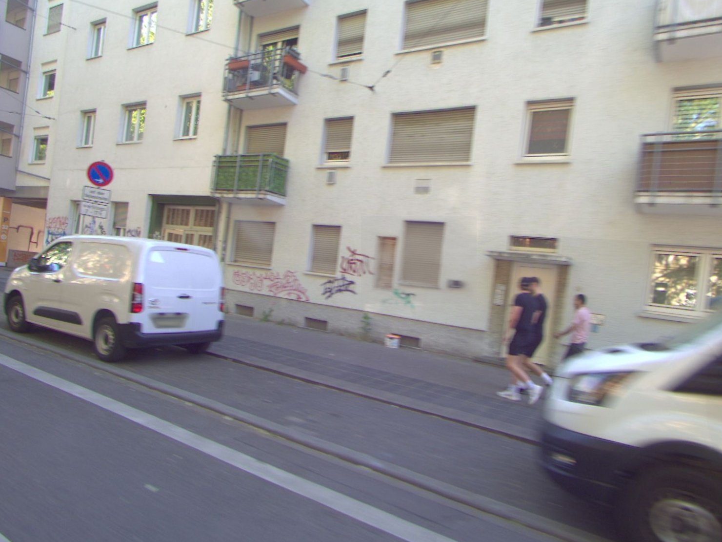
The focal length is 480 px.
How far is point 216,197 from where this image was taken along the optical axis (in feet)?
45.5

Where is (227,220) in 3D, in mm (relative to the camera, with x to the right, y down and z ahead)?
(-4024, -1450, 14586)

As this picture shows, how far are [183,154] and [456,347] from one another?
10795mm

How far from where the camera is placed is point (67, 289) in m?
7.49

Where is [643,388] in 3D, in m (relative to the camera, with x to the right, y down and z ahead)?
(1.91, 0.77, 3.23)

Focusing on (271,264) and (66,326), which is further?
(271,264)

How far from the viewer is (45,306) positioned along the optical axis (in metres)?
7.82

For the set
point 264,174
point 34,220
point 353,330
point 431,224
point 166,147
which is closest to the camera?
point 431,224

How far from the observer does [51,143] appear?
20.7 metres

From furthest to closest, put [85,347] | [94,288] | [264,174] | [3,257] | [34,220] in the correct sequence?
1. [34,220]
2. [3,257]
3. [264,174]
4. [85,347]
5. [94,288]

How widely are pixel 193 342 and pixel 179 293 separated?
0.75m

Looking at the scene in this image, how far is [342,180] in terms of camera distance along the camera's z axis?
12.5 m

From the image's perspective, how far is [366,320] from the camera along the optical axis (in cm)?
1173

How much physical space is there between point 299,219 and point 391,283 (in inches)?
134

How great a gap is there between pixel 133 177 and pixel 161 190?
5.58 ft

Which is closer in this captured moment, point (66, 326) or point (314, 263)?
point (66, 326)

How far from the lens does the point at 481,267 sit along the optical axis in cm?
1044

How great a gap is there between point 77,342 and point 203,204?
7.96 m

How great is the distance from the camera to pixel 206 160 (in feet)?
49.7

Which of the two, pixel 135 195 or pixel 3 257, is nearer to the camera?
pixel 135 195

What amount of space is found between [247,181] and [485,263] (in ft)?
22.5

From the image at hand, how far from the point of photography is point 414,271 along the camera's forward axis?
11.4 metres

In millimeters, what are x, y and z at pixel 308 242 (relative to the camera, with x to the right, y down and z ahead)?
(-1432, -731, 13016)
